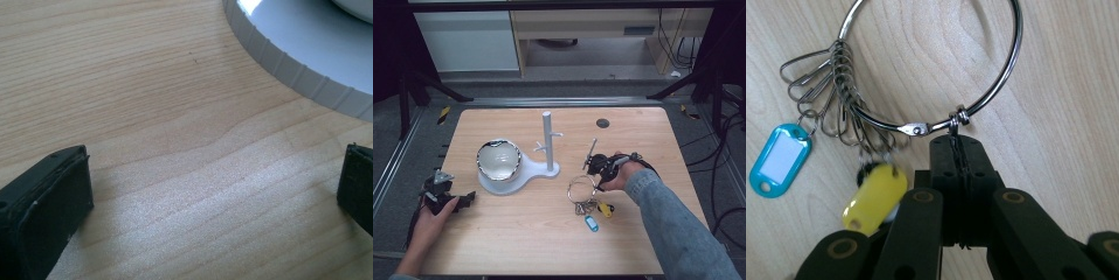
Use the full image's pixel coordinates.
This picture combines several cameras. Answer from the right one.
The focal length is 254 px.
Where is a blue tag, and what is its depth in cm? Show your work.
Location: (781, 161)
Edges: (761, 150), (798, 171)
Size in pixels = √((798 - 761)² + (171 - 150)²) = 43 px
Physical size ≈ 2.2 cm
Distance = focal length · physical size / size in pixels = 254 · 2.2 / 43 = 13.0 cm
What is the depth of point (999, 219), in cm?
6.6
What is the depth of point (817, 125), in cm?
13.8
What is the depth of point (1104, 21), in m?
0.130
